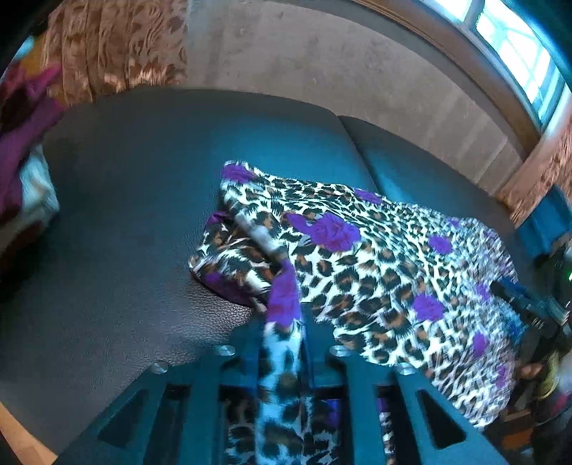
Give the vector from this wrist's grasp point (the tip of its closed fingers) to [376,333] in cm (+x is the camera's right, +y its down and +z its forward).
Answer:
(6.4, 2.5, 0.2)

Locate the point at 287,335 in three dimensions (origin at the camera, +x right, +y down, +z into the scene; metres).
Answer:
(0.002, 0.037, 0.086)

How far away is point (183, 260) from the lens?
0.142 meters

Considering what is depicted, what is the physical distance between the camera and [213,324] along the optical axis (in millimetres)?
125

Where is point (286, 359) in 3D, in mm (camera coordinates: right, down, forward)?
(1, 44, 78)

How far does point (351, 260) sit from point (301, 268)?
0.040 meters

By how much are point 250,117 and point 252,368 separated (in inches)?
11.68

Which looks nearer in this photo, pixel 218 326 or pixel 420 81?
pixel 218 326

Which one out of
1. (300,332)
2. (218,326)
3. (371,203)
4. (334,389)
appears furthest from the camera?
(371,203)

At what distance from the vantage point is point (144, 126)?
211 mm

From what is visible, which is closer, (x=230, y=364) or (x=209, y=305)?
(x=230, y=364)

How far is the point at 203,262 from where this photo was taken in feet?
0.437

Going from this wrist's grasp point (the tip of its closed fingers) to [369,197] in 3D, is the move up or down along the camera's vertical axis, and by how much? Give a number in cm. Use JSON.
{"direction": "up", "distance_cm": 8.6}

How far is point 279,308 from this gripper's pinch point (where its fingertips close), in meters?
0.035

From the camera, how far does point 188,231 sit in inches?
6.09

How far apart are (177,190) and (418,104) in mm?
674

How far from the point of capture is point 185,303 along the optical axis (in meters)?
0.127

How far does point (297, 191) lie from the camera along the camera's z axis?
0.616 ft

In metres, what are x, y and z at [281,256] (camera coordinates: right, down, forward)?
(-0.001, 0.006, 0.124)

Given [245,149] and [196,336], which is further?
[245,149]

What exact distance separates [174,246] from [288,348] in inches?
4.35

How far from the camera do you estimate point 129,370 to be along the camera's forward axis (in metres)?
0.092

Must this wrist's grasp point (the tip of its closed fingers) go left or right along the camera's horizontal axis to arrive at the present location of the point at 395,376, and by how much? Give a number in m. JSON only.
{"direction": "right", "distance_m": 0.041}

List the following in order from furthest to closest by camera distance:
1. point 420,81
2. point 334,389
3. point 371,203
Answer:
point 420,81
point 371,203
point 334,389

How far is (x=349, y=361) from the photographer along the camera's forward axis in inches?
2.78

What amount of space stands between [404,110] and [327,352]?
0.694 metres

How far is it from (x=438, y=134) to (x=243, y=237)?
0.747 m
